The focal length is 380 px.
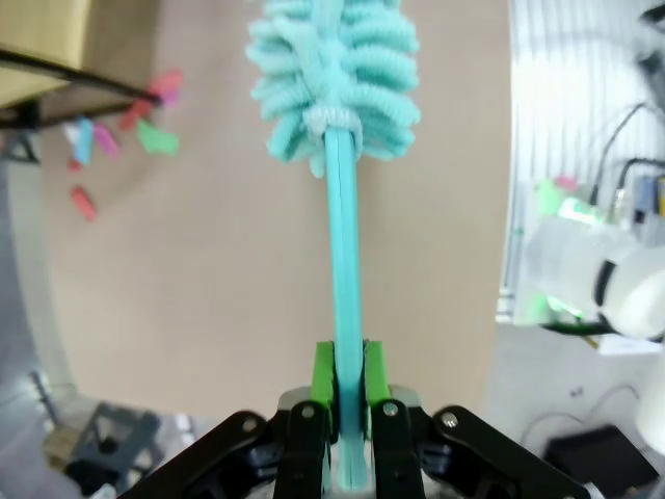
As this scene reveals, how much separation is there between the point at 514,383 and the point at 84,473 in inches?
71.99

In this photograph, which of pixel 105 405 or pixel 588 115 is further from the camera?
pixel 105 405

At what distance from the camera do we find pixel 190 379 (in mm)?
453

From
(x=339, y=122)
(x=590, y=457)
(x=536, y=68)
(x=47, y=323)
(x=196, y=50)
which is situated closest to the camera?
(x=339, y=122)

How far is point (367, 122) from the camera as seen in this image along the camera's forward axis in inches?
4.73

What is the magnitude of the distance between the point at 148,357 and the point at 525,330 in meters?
1.376

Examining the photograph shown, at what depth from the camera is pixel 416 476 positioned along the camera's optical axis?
0.250 ft

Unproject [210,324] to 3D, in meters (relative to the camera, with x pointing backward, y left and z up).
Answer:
(-0.434, 0.155, -0.083)

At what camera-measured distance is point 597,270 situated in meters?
0.390

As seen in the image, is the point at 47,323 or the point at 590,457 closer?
the point at 590,457

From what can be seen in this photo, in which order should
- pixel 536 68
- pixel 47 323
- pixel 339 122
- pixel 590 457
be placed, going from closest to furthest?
pixel 339 122, pixel 536 68, pixel 590 457, pixel 47 323

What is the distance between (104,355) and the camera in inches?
17.60

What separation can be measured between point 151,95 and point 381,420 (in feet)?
1.244

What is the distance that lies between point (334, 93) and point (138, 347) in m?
0.459

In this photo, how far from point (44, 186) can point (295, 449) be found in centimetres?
50.9

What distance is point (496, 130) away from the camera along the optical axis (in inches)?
15.06

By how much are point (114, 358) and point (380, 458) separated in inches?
19.49

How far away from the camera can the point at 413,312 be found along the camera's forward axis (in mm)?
432

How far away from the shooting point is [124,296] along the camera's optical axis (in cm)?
42.6

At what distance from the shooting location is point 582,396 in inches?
57.76

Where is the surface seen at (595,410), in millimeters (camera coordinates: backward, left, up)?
(-1492, -1309, -783)

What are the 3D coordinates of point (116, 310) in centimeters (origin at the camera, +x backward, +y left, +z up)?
(-43.1, 28.9, -7.0)
